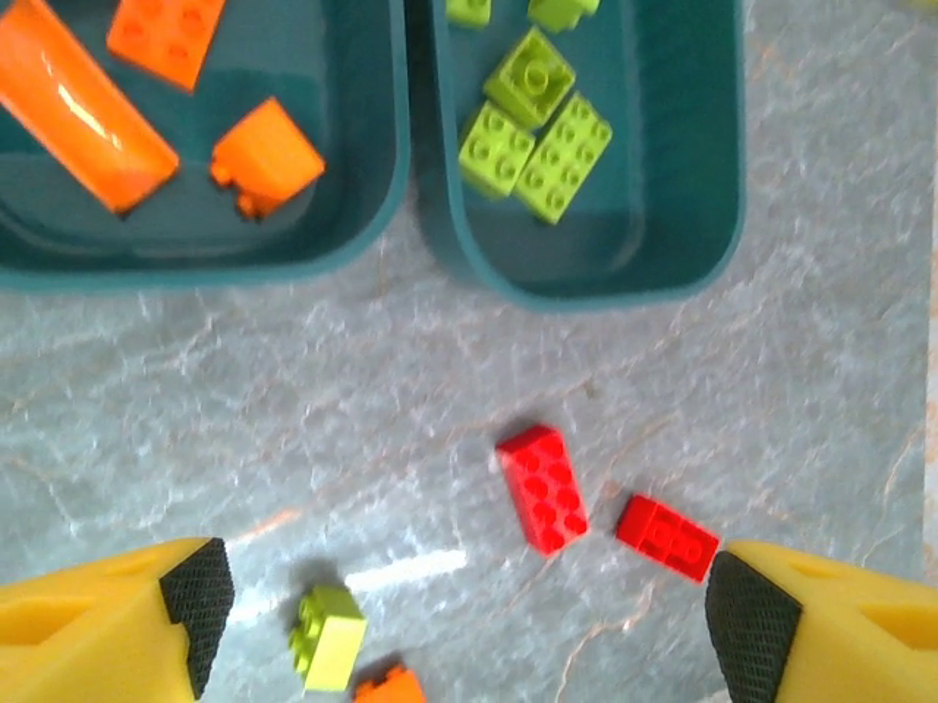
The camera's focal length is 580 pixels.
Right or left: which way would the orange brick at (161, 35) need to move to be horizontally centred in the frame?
Right
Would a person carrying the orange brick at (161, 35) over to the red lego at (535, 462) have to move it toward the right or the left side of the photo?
Right
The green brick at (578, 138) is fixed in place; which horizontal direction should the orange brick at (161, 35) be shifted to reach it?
Right
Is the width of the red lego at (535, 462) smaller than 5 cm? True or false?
True
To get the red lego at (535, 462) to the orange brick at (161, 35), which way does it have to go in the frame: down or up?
Up
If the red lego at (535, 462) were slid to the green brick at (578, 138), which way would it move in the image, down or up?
Up
